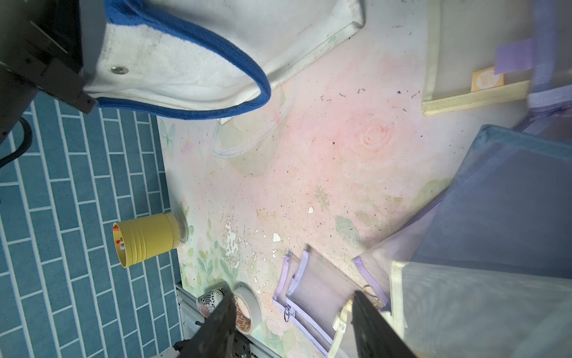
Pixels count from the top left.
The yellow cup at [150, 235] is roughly 10.6cm across.
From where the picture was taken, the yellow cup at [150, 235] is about 54.2cm away.
